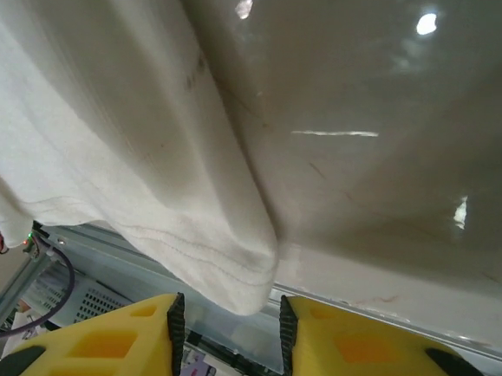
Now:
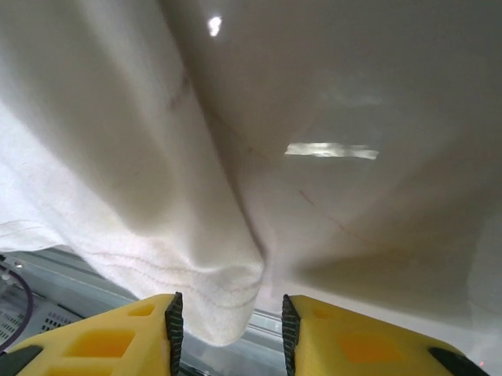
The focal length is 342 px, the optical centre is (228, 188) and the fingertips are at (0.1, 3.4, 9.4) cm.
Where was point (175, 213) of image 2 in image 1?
[198, 186]
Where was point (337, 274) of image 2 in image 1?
[352, 243]
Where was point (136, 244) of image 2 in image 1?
[165, 218]
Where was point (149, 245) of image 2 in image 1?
[177, 219]
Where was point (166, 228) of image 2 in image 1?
[191, 201]
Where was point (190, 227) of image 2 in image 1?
[211, 203]
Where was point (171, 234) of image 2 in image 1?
[195, 208]
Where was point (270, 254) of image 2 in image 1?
[286, 226]
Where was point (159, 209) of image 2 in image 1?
[183, 181]
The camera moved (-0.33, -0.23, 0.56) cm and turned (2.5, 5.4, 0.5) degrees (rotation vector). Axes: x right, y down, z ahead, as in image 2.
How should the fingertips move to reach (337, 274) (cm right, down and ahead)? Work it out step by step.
In image 1: (352, 243)
Lens distortion: small
Corrected for the turn = (352, 243) rotated by (-2.5, -5.4, -0.5) degrees = (318, 256)
Disparity in x = 318 - 337 = -19 px
Pixels from centre = 318 - 228 = 90 px
Depth = (focal length * move right - pixels from centre * move ahead) / disparity = (342 * (-0.33) - 90 * 0.56) / (-19) = (-112.86 - 50.4) / (-19) = -163.26 / (-19) = 8.6 cm
Right of the camera = (x - centre x) * depth / focal length = (337 - 228) * 8.6 / 342 = 2.7 cm
Down from the camera = (y - centre y) * depth / focal length = (274 - 188) * 8.6 / 342 = 2.2 cm
Offset = (right, down, depth) - fingertips = (2.7, 2.2, 8.6) - (0.1, 3.4, 9.4) = (2.6, -1.2, -0.8) cm
If I closed now, would that point be between the fingertips? maybe
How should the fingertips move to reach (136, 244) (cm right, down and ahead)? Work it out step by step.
In image 1: (165, 218)
Lens distortion: small
Corrected for the turn = (165, 218) rotated by (-2.5, -5.4, -0.5) degrees = (131, 235)
Disparity in y = 235 - 244 = -9 px, too small to triangulate
Estimated depth ~ 11.0 cm
Right of the camera = (x - centre x) * depth / focal length = (136 - 228) * 11.0 / 342 = -3.0 cm
Down from the camera = (y - centre y) * depth / focal length = (244 - 188) * 11.0 / 342 = 1.8 cm
Offset = (right, down, depth) - fingertips = (-3.0, 1.8, 11.0) - (0.1, 3.4, 9.4) = (-3.1, -1.6, 1.6) cm
If I closed now, would that point be between the fingertips? no
